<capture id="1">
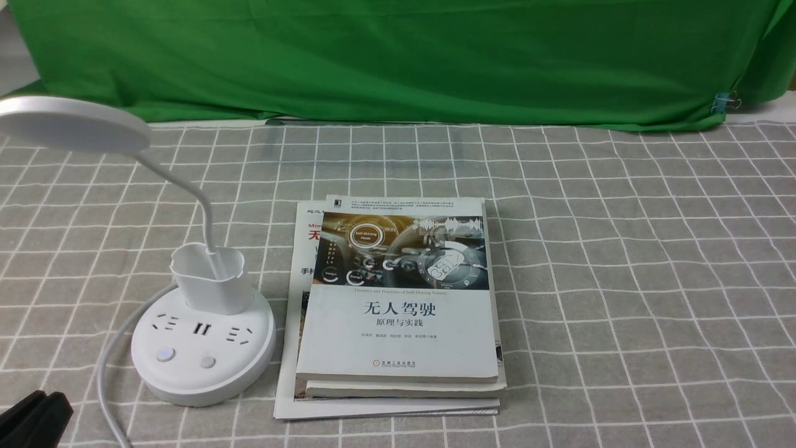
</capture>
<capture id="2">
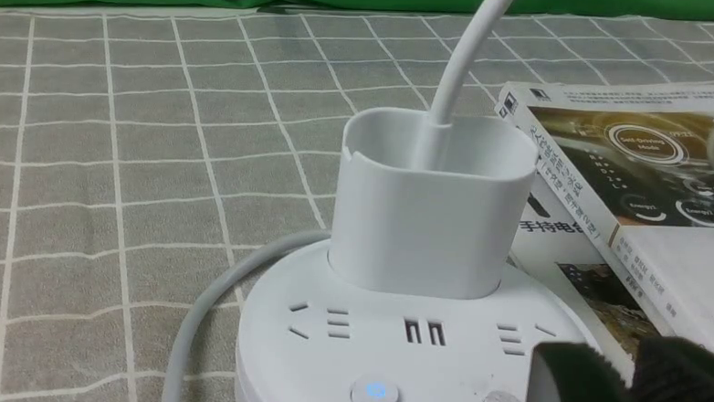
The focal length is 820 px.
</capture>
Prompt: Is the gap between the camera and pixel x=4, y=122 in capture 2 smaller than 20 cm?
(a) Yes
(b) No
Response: b

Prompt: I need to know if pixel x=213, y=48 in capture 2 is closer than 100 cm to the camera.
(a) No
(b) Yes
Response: b

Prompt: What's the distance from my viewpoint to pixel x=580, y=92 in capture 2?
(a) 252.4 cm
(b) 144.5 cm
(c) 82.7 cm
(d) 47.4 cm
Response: d

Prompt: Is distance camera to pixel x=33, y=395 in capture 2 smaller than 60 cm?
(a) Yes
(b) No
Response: a

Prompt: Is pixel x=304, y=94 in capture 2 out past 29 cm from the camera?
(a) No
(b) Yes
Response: b

